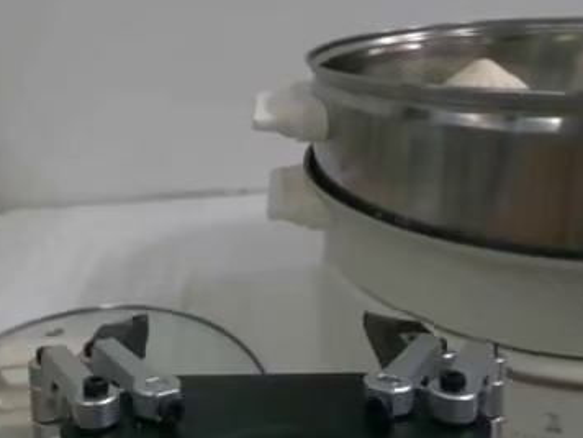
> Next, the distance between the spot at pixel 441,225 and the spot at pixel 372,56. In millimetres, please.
roughly 209 mm
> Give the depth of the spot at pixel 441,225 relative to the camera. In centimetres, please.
roughly 26.7 cm
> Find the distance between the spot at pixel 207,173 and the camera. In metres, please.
roughly 0.705 m
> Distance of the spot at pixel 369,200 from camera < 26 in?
yes
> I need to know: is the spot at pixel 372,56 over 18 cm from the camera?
yes
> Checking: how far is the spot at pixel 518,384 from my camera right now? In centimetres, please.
roughly 28.4 cm
